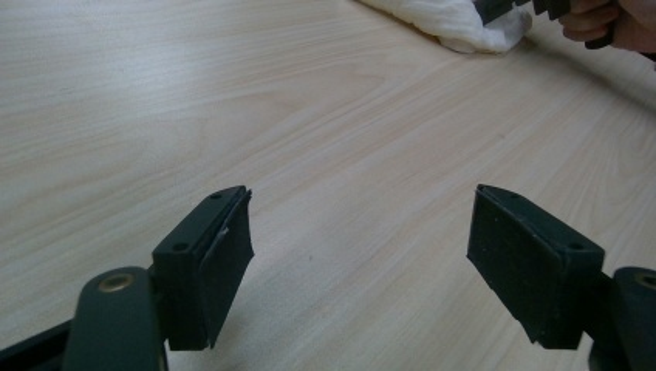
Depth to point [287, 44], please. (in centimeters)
That's 24.4 cm.
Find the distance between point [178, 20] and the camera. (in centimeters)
About 22.7 cm from the camera.
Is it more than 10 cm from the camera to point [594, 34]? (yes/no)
Yes
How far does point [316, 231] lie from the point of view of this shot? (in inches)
It's 6.1 in away.
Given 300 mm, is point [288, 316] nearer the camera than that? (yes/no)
Yes
